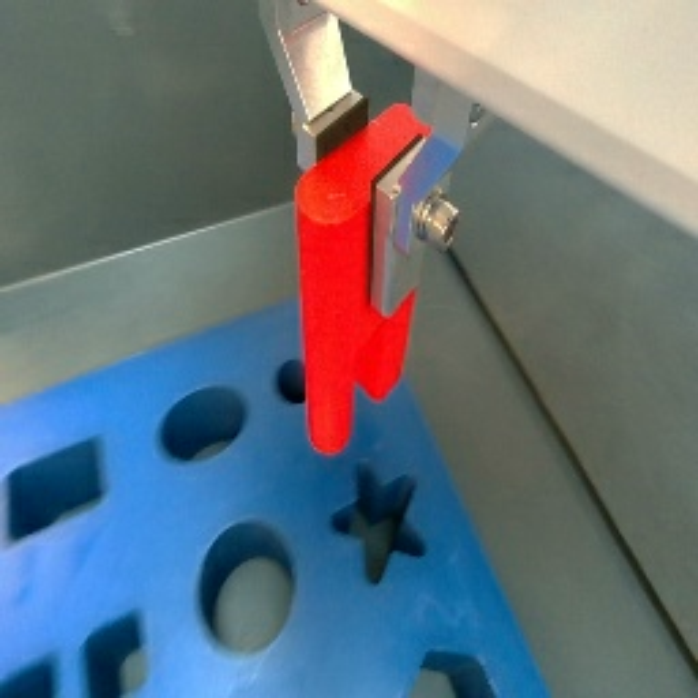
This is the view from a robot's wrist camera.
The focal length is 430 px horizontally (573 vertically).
Let me know the depth of point column 366, row 508.
A) 0.504 m
B) 0.118 m
C) 0.244 m
D) 1.043 m
C
Point column 429, row 336 is how far from the camera?
A) 1.158 m
B) 0.757 m
C) 0.324 m
D) 0.495 m
C
What depth does the camera see point column 426, row 372 at?
A) 0.309 m
B) 0.662 m
A
Tell me how far into the scene point column 385, row 246 sits, measured from the camera.
A) 0.245 m
B) 0.173 m
C) 0.122 m
C
